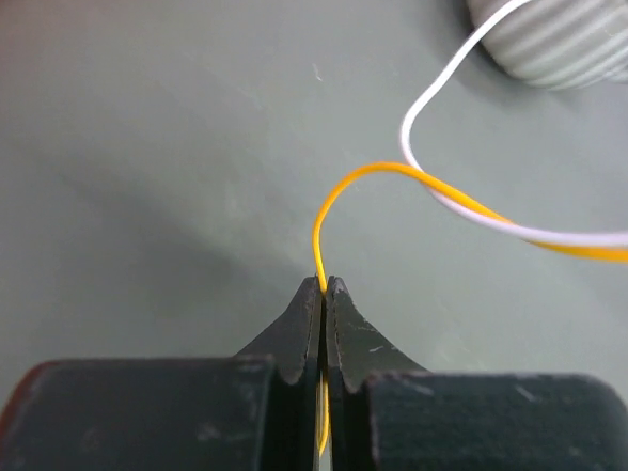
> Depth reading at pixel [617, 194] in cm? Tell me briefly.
Maybe 27.1 cm.
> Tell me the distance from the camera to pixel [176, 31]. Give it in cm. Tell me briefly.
Close to 16.5 cm.
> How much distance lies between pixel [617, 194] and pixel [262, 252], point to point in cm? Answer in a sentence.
That's roughly 24.8 cm.
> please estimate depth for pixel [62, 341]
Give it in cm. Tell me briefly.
Estimated at 13.7 cm.
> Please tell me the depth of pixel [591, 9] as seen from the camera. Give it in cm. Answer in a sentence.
I'd say 17.6 cm.
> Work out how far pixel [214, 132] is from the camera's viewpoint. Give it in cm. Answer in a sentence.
It's roughly 16.6 cm from the lens.
